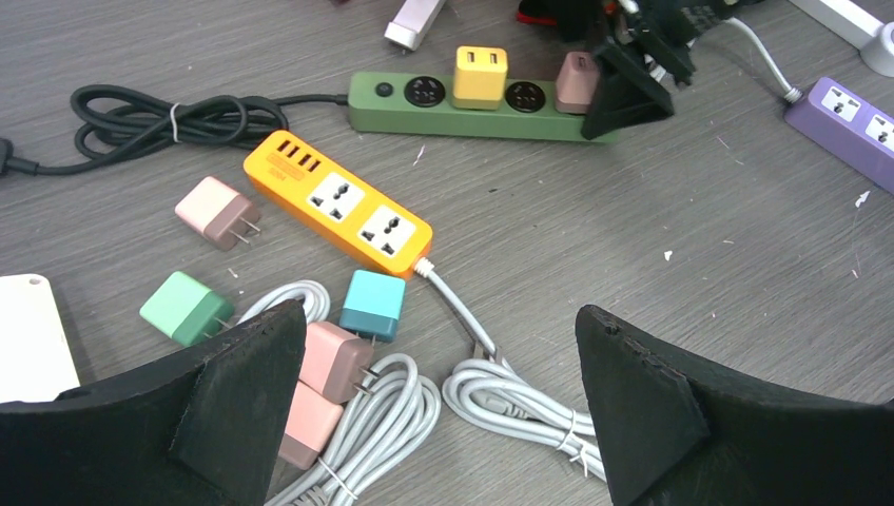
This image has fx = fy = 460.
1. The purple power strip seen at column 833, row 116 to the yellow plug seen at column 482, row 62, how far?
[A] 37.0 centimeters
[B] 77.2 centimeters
[A]
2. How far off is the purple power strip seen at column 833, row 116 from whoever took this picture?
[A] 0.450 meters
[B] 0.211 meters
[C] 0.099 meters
[A]
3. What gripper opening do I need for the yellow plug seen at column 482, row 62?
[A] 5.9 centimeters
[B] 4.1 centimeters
[B]
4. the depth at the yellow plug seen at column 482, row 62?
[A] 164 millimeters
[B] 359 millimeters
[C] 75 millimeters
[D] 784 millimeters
[B]
